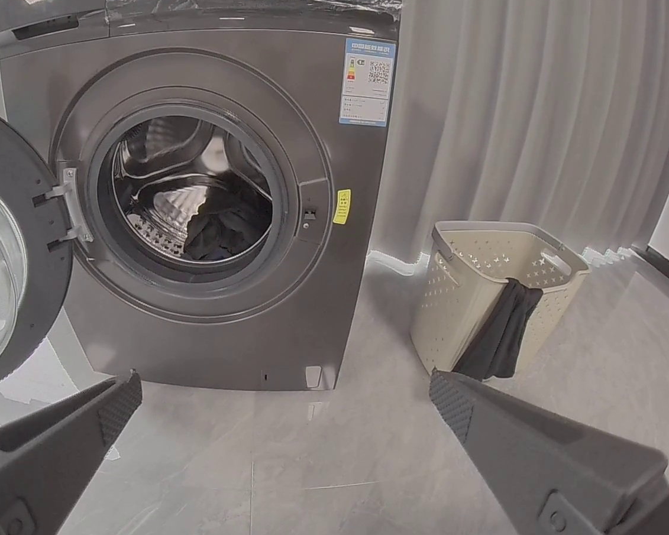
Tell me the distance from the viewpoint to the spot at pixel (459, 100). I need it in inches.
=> 35.4 in
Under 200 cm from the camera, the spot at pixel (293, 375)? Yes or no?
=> yes
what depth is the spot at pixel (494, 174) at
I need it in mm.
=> 1082 mm
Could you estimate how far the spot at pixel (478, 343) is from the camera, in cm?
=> 61.4 cm
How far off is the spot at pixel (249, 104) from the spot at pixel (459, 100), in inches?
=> 32.7 in
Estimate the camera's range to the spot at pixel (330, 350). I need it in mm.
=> 627 mm
